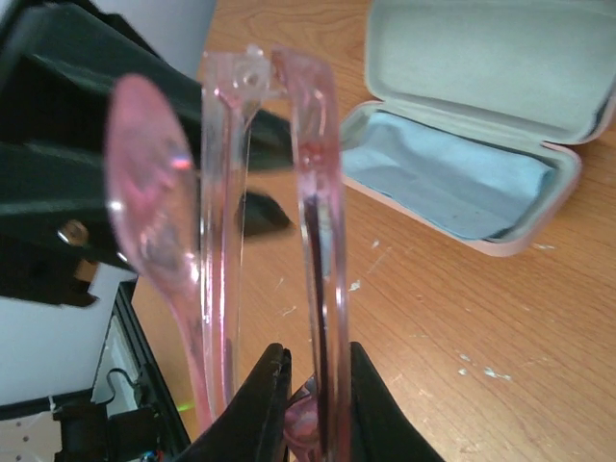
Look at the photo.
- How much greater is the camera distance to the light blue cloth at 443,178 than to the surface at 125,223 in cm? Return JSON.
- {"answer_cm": 14.2}
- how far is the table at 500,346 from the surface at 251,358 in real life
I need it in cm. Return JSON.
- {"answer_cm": 25.7}
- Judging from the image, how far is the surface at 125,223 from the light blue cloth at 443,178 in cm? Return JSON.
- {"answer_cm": 19.2}
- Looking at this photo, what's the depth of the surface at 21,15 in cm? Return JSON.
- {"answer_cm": 10.8}
